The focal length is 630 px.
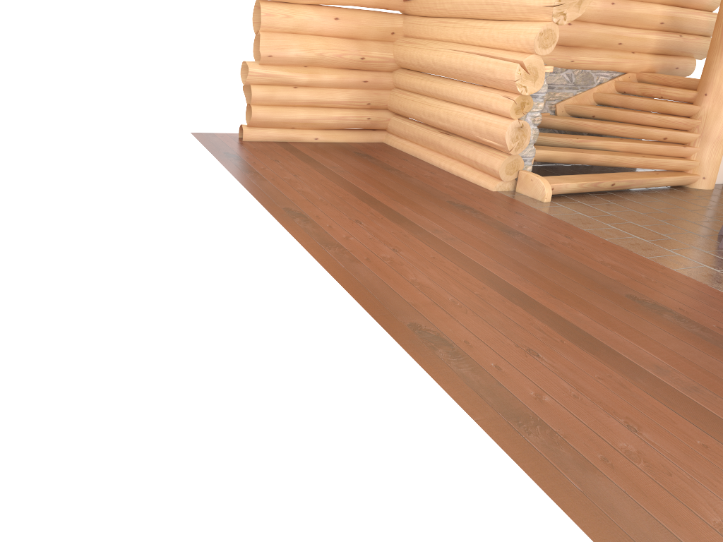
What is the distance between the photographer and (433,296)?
4557 mm

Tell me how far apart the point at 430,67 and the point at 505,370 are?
6179 mm

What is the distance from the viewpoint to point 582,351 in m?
3.94

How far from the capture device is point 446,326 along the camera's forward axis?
4.11 meters

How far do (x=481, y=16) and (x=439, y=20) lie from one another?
38.9 inches

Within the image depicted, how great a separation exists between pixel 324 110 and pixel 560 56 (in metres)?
3.54

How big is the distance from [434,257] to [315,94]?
5076mm

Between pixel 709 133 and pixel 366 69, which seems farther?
pixel 366 69

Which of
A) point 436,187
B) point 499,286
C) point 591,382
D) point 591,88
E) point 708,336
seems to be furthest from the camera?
point 591,88

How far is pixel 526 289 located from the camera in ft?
15.8

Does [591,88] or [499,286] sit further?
[591,88]

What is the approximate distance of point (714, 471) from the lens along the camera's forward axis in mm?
2928

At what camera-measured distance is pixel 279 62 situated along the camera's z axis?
9092mm

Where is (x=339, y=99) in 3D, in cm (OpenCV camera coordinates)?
(-34, -266, 970)

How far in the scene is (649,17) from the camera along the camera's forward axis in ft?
30.1

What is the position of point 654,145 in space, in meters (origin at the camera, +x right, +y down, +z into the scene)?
(4.08, -1.75, 8.73)

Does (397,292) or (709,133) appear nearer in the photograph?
(397,292)

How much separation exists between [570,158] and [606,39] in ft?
7.15

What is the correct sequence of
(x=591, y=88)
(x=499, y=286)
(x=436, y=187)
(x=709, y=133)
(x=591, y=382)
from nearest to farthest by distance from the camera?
(x=591, y=382), (x=499, y=286), (x=436, y=187), (x=709, y=133), (x=591, y=88)

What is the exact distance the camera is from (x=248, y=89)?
30.8 ft

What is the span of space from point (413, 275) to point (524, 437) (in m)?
2.04

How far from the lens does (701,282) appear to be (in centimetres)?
531

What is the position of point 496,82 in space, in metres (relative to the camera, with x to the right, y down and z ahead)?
(1.63, -2.27, 7.57)
